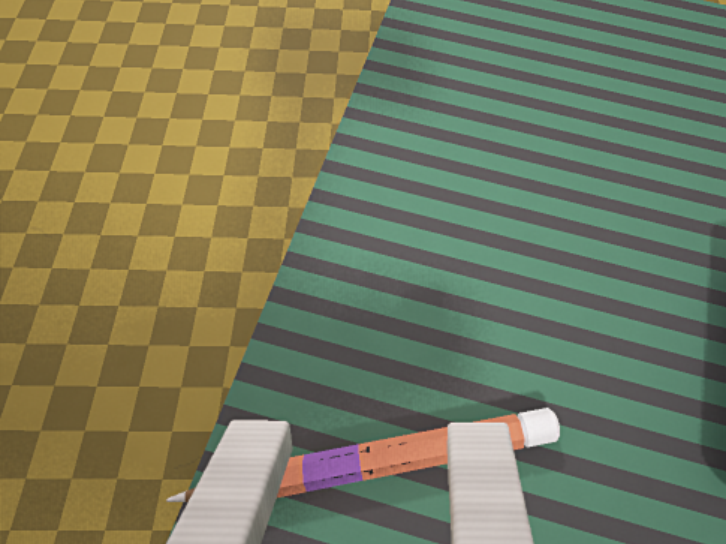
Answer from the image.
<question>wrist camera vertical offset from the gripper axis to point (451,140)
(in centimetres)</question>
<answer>Up by 3.5 centimeters</answer>
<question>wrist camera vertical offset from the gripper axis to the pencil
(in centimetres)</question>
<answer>Down by 2.7 centimeters</answer>
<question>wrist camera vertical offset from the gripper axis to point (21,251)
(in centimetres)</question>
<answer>Up by 0.7 centimeters</answer>
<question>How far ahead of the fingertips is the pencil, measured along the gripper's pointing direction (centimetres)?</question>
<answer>Approx. 2.3 centimeters</answer>
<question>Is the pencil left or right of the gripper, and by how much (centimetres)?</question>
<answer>Right by 0.3 centimeters</answer>
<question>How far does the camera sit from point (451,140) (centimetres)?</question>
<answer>Approx. 16.5 centimeters</answer>
